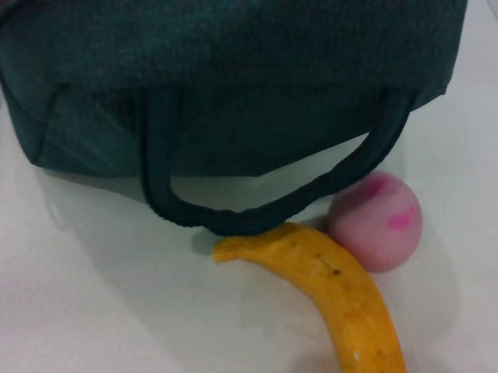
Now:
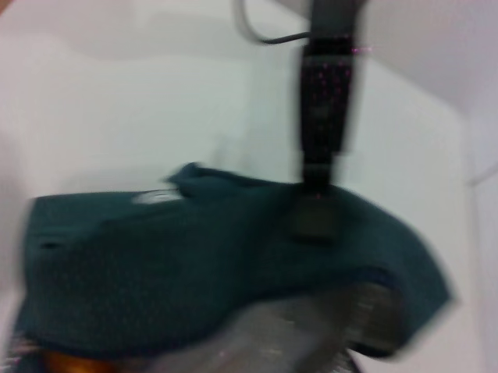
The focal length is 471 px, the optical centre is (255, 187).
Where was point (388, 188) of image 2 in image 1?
out of view
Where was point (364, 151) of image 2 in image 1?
out of view
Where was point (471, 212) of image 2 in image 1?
out of view
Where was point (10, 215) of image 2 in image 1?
out of view
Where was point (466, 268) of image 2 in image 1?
out of view
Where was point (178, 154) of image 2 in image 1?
out of view
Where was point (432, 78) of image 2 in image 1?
out of view
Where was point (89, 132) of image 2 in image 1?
out of view
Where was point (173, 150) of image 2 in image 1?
out of view
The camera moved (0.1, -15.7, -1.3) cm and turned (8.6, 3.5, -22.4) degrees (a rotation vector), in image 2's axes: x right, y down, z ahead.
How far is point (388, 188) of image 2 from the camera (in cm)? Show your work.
Same point in image 1: out of view, so can't triangulate
Estimated depth: about 59.2 cm
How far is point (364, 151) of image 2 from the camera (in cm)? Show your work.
Same point in image 1: out of view, so can't triangulate
Estimated depth: about 60.2 cm
